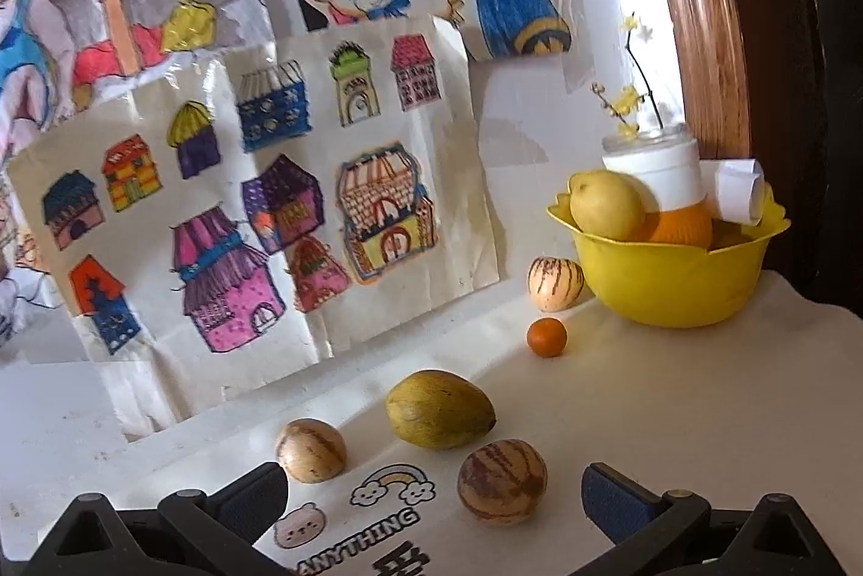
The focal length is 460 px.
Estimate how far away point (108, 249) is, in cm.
26.9
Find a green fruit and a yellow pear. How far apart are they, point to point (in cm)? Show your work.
Green fruit: at (434, 409), depth ≈ 29.0 cm
Yellow pear: at (606, 205), depth ≈ 29.0 cm
Difference in the image plane ≈ 18.3 cm
Depth difference = 29.0 - 29.0 = 0.0 cm
Total distance = √(difference in the image plane² + depth difference²) = √(18.3² + 0.0²) = 18.3 cm
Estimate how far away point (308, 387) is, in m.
0.393
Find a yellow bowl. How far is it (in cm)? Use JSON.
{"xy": [657, 285], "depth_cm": 30.9}
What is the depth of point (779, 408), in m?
0.256
